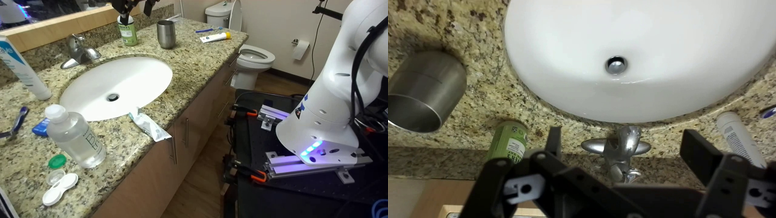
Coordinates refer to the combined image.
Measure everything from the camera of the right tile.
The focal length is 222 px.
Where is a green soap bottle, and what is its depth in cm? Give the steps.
Position in the image: (512, 140)
Edge pixels: (492, 138), (525, 150)
Span in pixels = sqrt((525 - 492)^2 + (150 - 138)^2) = 35 px
Physical span: about 6.8 cm
Depth = focal length * physical span / span in pixels = 222 * 6.8 / 35 = 43.1 cm
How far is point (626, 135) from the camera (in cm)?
38.2
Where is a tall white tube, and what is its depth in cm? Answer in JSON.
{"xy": [740, 140], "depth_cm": 39.0}
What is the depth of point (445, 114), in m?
0.309
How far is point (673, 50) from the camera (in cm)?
36.4
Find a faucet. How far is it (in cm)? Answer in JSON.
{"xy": [627, 142], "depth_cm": 38.6}
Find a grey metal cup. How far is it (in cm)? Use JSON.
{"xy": [427, 81], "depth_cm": 29.1}
